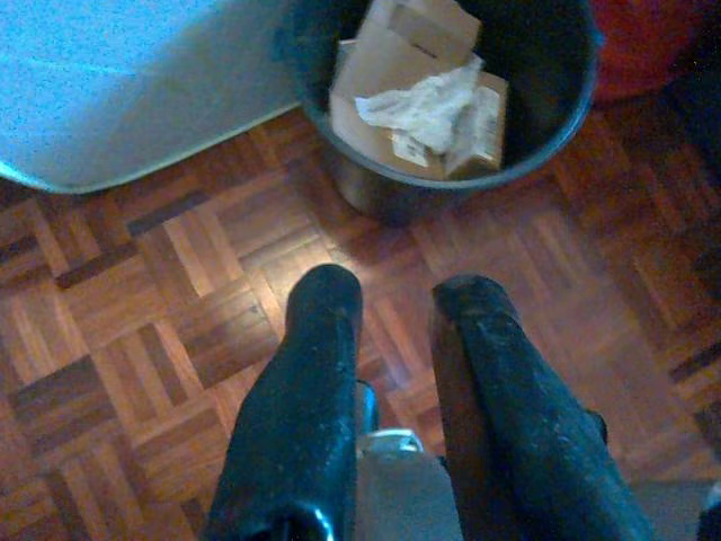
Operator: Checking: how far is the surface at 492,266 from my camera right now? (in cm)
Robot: 67.7 cm.
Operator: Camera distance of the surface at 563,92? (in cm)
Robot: 44.7 cm.
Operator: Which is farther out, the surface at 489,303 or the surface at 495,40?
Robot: The surface at 495,40.
